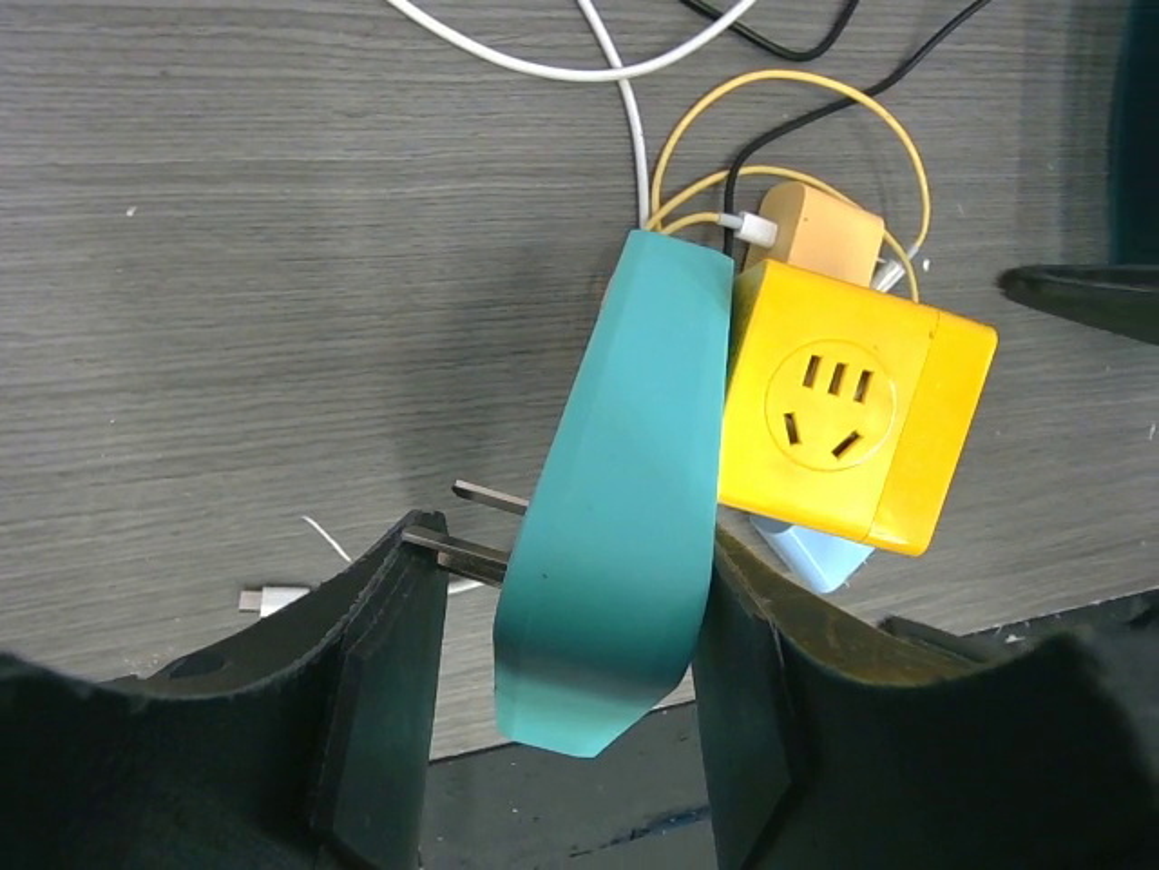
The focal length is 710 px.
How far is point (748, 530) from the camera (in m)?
0.32
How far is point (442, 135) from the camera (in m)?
0.25
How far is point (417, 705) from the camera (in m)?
0.12
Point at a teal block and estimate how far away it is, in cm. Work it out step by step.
Location: (609, 570)
Opposite edges: (542, 475), (713, 522)
Apparent size = sqrt((713 - 542)^2 + (522 - 475)^2) = 177 px
Physical size: about 2.9 cm
Distance from the camera = focal length * physical size / apparent size = 710 * 2.9 / 177 = 11.6 cm
